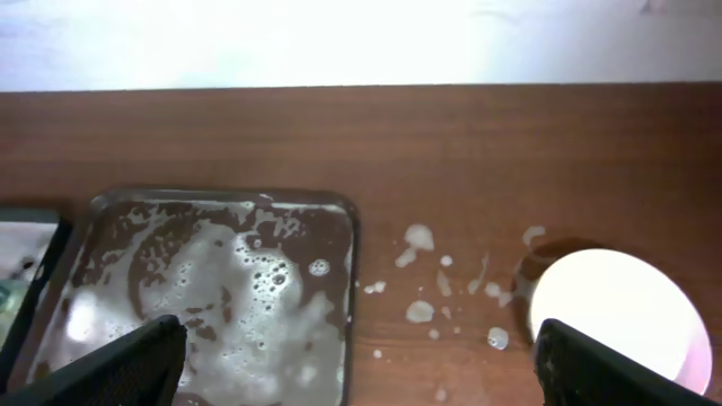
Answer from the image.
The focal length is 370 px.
Query: I'd like the distance from the camera to the plates at (615, 307).
Result: 442 millimetres
Query: What is the distance between the camera and the spot at (241, 263)?
Result: 494 millimetres
Query: Relative to the camera, is the spot at (234, 359) farther off than the spot at (679, 56)? (Y/N)
Result: N
Query: distance from camera to the spot at (475, 273)?
Result: 474 millimetres
Query: Tell me how far into the scene the spot at (654, 69) sits, measured from the camera.
Result: 578 millimetres
